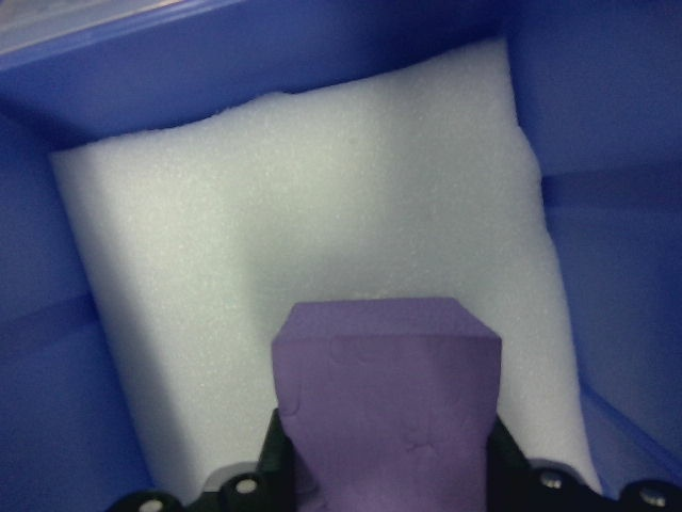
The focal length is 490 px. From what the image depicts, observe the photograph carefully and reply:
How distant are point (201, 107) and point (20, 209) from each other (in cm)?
7.0

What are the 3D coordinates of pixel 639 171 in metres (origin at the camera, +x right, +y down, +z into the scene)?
(0.076, -0.022, 0.126)

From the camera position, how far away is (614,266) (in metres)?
0.15

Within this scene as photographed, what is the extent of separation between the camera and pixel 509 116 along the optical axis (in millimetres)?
179

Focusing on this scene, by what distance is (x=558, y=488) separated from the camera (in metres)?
0.10

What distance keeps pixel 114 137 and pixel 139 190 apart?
0.88 inches

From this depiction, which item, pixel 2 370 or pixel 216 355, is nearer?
pixel 2 370

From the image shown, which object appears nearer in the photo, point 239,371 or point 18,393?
point 18,393

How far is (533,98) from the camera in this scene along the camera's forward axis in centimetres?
17.0

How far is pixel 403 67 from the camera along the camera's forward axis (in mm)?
179

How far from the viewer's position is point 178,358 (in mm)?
188

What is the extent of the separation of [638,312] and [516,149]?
0.07 m

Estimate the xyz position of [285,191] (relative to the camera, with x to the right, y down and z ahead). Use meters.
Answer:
(-0.022, -0.024, 0.181)

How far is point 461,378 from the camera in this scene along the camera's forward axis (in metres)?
0.13

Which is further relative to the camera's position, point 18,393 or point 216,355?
point 216,355

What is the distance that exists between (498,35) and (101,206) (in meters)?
0.16

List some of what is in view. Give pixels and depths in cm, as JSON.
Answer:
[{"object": "purple block", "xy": [389, 417], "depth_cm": 12.8}]

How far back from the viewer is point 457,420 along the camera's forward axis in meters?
0.13
